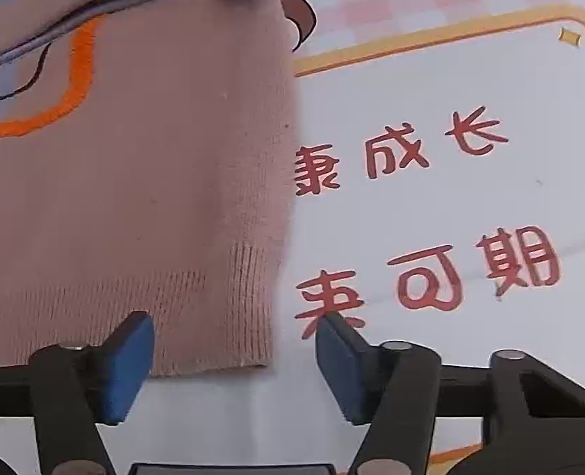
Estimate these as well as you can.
Question: What's the distance from my viewpoint to the ribbed hem at x=206, y=313? Measure in cm. Tell me briefly.
Answer: Approximately 18.3 cm.

Question: How far off is the surface at x=369, y=240 from whoever took this picture? Measure in cm. Tell me briefly.
Answer: It's about 19.3 cm away.

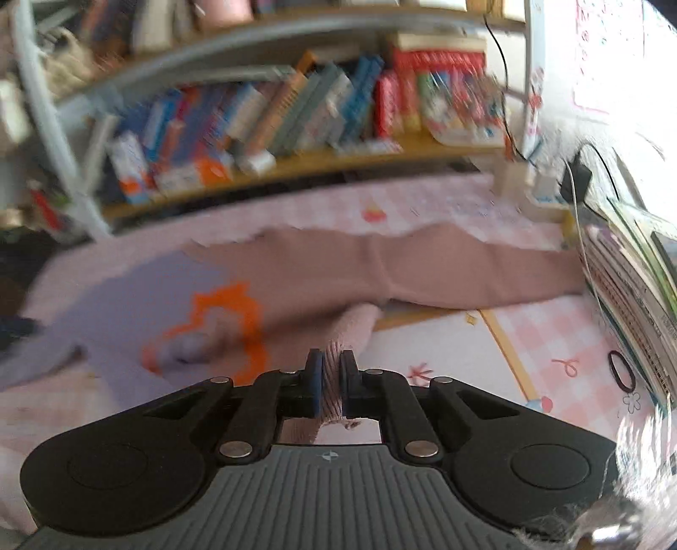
Question: What's the distance from my viewpoint to the charger at x=577, y=180? Measure in cm. Tell me briefly.
Answer: Approximately 37.3 cm.

Question: How far off is the pink sleeve at x=508, y=275 from whoever took this picture? Measure in cm. Tell me briefly.
Answer: It's about 34.4 cm away.

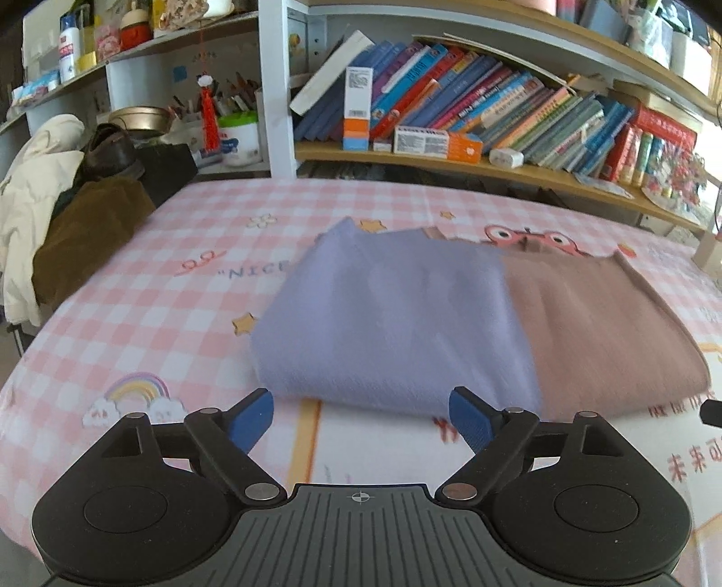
Question: What's the distance from my viewpoint to the surface at x=434, y=281? Measure in cm. Tell me briefly.
Answer: Approximately 28.1 cm.

Question: How far off is the checked desk at x=158, y=316 from whoever took this picture? Measure in cm. Tell me briefly.
Answer: It's about 27.3 cm away.

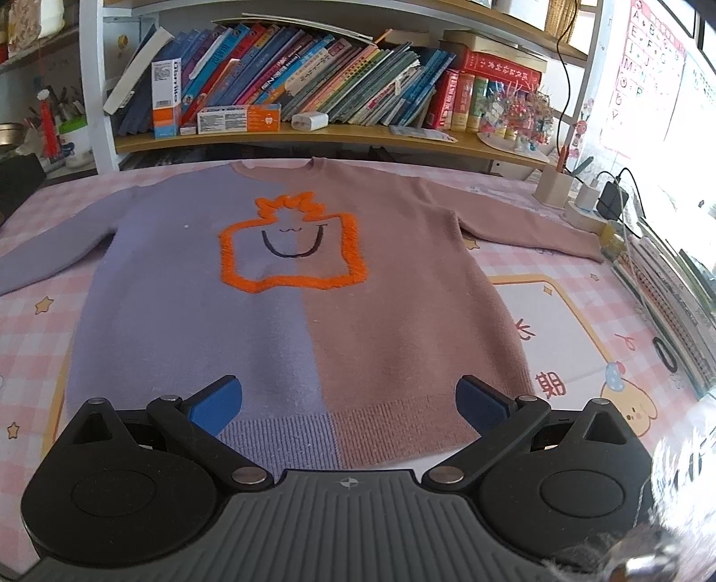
Question: What's the distance from my viewpoint to the fuzzy orange outline motif at x=291, y=246? Measure in cm. Tell me briefly.
Answer: Approximately 31.2 cm.

Question: How far off is the sweater at x=291, y=314 from whoever took this picture? Measure in cm. Tell me briefly.
Answer: It's about 25.6 cm away.

